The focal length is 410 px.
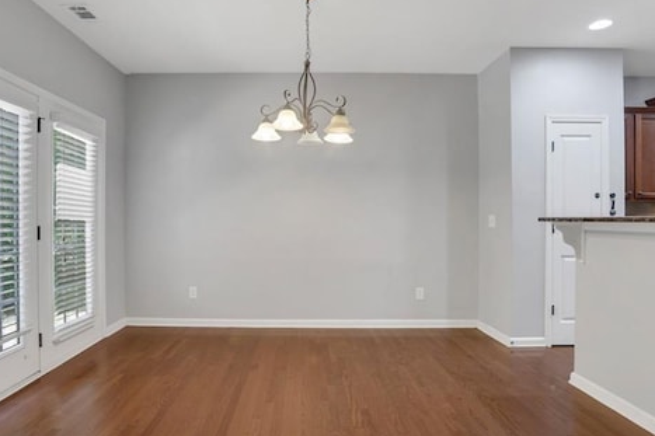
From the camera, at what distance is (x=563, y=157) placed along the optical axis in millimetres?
4050

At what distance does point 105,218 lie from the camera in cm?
399

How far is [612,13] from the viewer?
134 inches

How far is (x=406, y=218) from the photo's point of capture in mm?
4642

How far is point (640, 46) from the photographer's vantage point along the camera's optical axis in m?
4.09

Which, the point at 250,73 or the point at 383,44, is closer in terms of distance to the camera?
the point at 383,44

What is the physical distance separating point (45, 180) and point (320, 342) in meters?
2.78

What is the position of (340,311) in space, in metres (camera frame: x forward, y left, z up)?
(4.57, -0.13, -1.05)

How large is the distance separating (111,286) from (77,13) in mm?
2577

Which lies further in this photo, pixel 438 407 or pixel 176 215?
pixel 176 215

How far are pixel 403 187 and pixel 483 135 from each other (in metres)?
1.01

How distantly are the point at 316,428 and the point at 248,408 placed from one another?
0.48m

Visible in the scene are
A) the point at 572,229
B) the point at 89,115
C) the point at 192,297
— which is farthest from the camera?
the point at 192,297

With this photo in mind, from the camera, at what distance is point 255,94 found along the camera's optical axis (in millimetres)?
4524

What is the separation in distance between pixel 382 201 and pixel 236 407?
109 inches

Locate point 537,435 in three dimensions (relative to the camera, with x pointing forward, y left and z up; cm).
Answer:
(235, -116, -120)

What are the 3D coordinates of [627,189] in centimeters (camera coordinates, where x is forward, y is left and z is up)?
(455, -312, 29)

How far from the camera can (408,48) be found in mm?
3947

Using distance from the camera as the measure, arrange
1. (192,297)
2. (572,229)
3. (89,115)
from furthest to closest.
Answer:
(192,297) > (89,115) > (572,229)

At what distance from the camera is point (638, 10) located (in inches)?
132

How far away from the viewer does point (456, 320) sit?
4651 millimetres

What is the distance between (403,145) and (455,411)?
9.46 ft

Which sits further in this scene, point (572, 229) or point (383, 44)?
point (383, 44)
